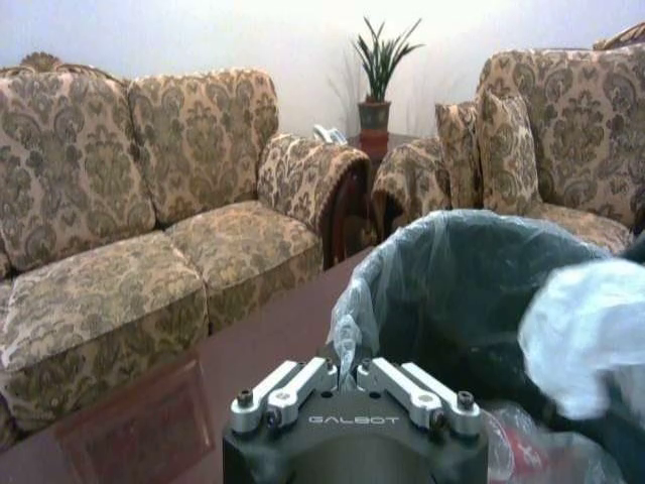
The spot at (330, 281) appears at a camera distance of 101cm.
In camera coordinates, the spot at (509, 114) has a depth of 139cm.
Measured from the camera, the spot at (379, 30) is 264cm away.
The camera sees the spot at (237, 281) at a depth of 123cm.
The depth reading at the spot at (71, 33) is 155cm.
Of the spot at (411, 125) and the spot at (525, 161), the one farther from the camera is the spot at (411, 125).
